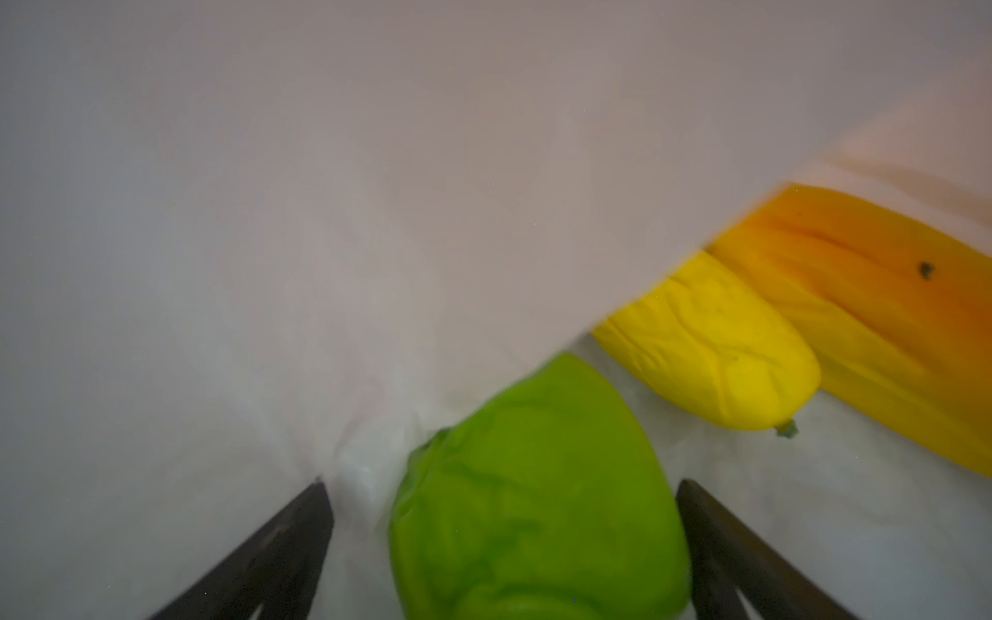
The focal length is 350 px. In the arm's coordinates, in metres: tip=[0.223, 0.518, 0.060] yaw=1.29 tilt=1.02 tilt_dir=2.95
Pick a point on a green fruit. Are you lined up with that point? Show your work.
Green fruit: at (535, 526)
Where the gripper would land if it went straight down: (510, 508)
Gap right in the picture ≈ 0.011 m
Gap up in the picture ≈ -0.005 m
Picture right, in the arm's axes = (cos(yaw), sin(yaw)) = (cos(1.29), sin(1.29)) = (0.277, 0.961)
Picture up, in the arm's axes = (-sin(yaw), cos(yaw)) = (-0.961, 0.277)
Move = gap right · picture right + gap up · picture up = 0.011 · (0.277, 0.961) + (-0.005) · (-0.961, 0.277) = (0.008, 0.009) m
Goal = tip + move = (0.223, 0.518) + (0.008, 0.009) = (0.231, 0.527) m
Length of the move = √(0.008² + 0.009²) = 0.012 m
Lined up (within 0.02 m)? 0.012 < 0.02, so yes
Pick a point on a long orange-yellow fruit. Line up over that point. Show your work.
Long orange-yellow fruit: at (880, 289)
Where the gripper would land if it went straight down: (510, 508)
Gap right in the picture ≈ 0.120 m
Gap up in the picture ≈ 0.052 m
Picture right, in the arm's axes = (cos(yaw), sin(yaw)) = (cos(1.29), sin(1.29)) = (0.277, 0.961)
Picture up, in the arm's axes = (-sin(yaw), cos(yaw)) = (-0.961, 0.277)
Move = gap right · picture right + gap up · picture up = 0.120 · (0.277, 0.961) + 0.052 · (-0.961, 0.277) = (-0.017, 0.130) m
Goal = tip + move = (0.223, 0.518) + (-0.017, 0.130) = (0.206, 0.648) m
Length of the move = √((-0.017)² + 0.130²) = 0.131 m
Lined up already (within 0.02 m)? 0.131 ≥ 0.02, so no
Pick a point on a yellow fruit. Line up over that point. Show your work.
Yellow fruit: at (704, 341)
Where the gripper would land if it went straight down: (510, 508)
Gap right in the picture ≈ 0.065 m
Gap up in the picture ≈ 0.041 m
Picture right, in the arm's axes = (cos(yaw), sin(yaw)) = (cos(1.29), sin(1.29)) = (0.277, 0.961)
Picture up, in the arm's axes = (-sin(yaw), cos(yaw)) = (-0.961, 0.277)
Move = gap right · picture right + gap up · picture up = 0.065 · (0.277, 0.961) + 0.041 · (-0.961, 0.277) = (-0.021, 0.074) m
Goal = tip + move = (0.223, 0.518) + (-0.021, 0.074) = (0.202, 0.592) m
Length of the move = √((-0.021)² + 0.074²) = 0.077 m
Lined up already (within 0.02 m)? 0.077 ≥ 0.02, so no
